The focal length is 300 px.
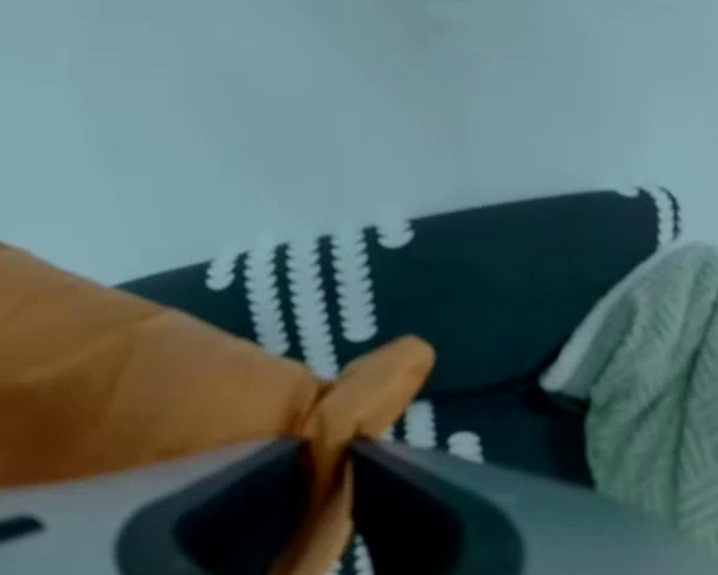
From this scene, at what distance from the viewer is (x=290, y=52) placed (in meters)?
0.302

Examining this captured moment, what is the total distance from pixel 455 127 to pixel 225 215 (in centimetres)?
35.2

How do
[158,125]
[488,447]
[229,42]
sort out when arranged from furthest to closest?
1. [488,447]
2. [158,125]
3. [229,42]

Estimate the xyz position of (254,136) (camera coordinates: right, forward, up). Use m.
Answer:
(-0.135, 0.358, 0.205)

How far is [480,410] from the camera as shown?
45.8 centimetres

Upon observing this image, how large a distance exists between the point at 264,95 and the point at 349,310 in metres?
0.309

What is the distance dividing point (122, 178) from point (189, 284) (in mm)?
207

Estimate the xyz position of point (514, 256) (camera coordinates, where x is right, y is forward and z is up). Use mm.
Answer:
(216, 395, 42)

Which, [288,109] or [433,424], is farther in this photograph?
[433,424]

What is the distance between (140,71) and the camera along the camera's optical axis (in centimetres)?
28.5

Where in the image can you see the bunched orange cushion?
[71, 373]

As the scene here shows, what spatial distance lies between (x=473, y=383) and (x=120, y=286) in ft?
2.164

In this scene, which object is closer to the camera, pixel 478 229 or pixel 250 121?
pixel 250 121

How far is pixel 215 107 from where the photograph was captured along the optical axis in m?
0.330

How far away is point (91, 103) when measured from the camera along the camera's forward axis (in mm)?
292

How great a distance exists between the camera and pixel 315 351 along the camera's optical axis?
1.438 feet

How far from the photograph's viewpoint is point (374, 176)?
0.398m

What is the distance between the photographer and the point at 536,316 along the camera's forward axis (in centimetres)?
42.0
